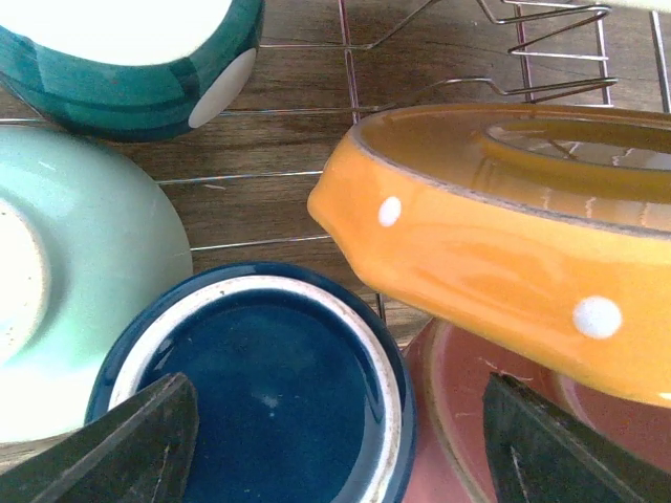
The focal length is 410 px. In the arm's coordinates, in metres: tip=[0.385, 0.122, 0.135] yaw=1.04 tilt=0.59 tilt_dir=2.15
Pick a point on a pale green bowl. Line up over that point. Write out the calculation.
Pale green bowl: at (94, 243)
Spot straight below the gripper: (330, 389)
Error right in the picture ≈ -0.064 m
Error up in the picture ≈ 0.039 m
Picture right, in the arm's axes = (cos(yaw), sin(yaw)) = (cos(1.04), sin(1.04)) = (0.506, 0.862)
Picture up, in the arm's axes = (-sin(yaw), cos(yaw)) = (-0.862, 0.506)
Move = error right × picture right + error up × picture up = -0.064 × (0.506, 0.862) + 0.039 × (-0.862, 0.506) = (-0.066, -0.035) m
Target = tip + move = (0.385, 0.122) + (-0.066, -0.035) = (0.319, 0.087) m
Distance to move = √((-0.066)² + (-0.035)²) = 0.075 m
Lined up before moving (within 0.02 m)? 0.075 ≥ 0.02, so no
